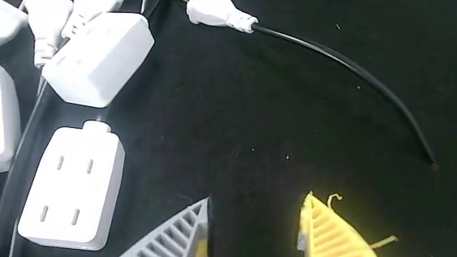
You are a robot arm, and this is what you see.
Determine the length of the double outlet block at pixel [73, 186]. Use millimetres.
approx. 55 mm
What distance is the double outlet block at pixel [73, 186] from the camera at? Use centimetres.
approx. 14.9 cm
